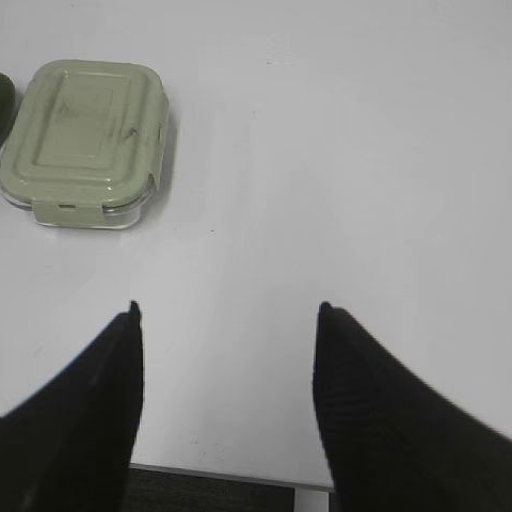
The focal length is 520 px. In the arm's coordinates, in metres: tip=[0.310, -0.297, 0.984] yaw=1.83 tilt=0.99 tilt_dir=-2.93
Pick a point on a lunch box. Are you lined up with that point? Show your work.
Lunch box: at (84, 139)
Going straight down, the gripper lands at: (199, 481)
Error right in the picture ≈ -0.084 m
Error up in the picture ≈ 0.209 m
Picture right, in the arm's axes = (cos(yaw), sin(yaw)) = (cos(1.83), sin(1.83)) = (-0.256, 0.967)
Picture up, in the arm's axes = (-sin(yaw), cos(yaw)) = (-0.967, -0.256)
Move = error right * picture right + error up * picture up = -0.084 * (-0.256, 0.967) + 0.209 * (-0.967, -0.256) = (-0.181, -0.135) m
New position = tip + move = (0.310, -0.297) + (-0.181, -0.135) = (0.129, -0.432) m
Distance to move = sqrt((-0.181)^2 + (-0.135)^2) = 0.226 m
Lined up (within 0.02 m)? 0.226 >= 0.02, so no
